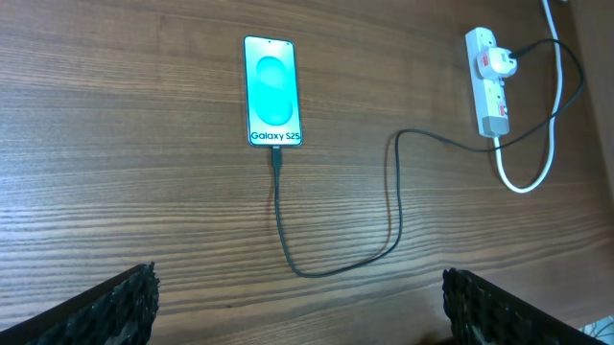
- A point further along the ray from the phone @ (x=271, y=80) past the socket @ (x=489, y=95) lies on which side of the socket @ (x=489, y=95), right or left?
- Right
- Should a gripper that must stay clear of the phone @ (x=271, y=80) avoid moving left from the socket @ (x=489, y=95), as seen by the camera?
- Yes
